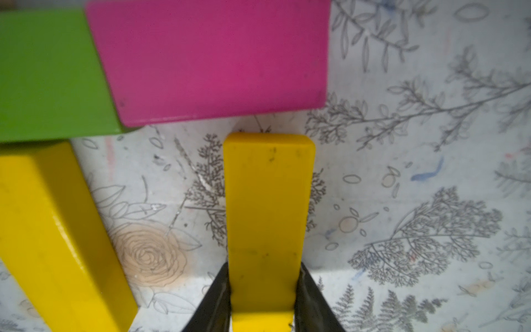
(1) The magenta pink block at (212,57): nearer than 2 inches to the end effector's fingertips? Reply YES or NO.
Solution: NO.
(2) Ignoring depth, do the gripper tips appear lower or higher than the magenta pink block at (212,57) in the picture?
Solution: Lower.
